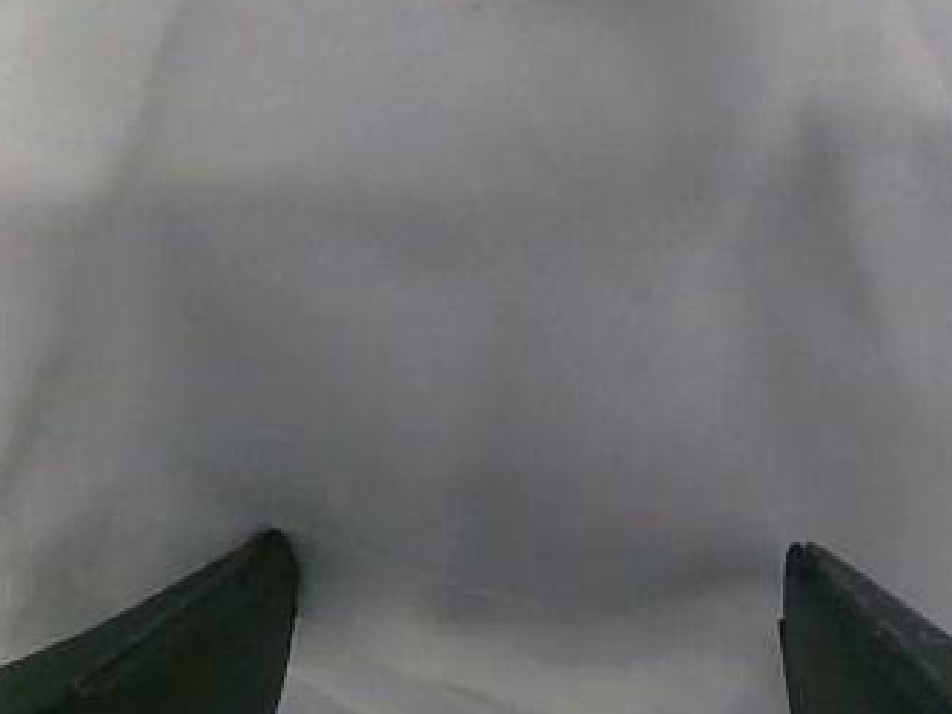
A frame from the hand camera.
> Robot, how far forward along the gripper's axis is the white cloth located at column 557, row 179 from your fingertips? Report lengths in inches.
About 1.4 inches.
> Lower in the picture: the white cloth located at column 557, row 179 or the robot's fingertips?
The robot's fingertips.
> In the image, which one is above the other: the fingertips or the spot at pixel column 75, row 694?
The fingertips.
